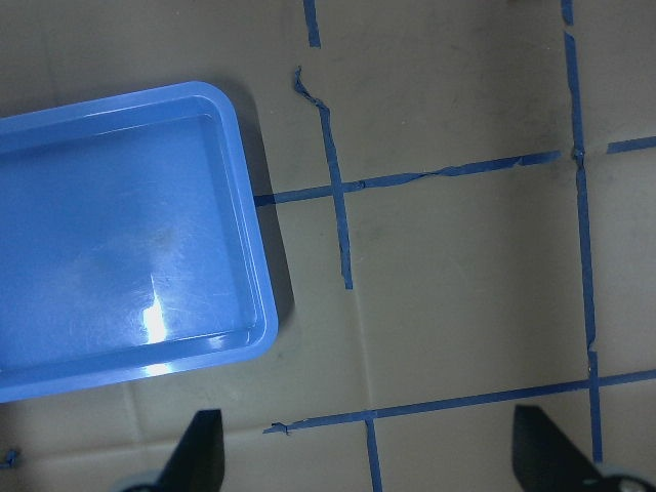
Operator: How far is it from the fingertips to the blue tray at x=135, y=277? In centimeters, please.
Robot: 38.3 cm in a straight line.
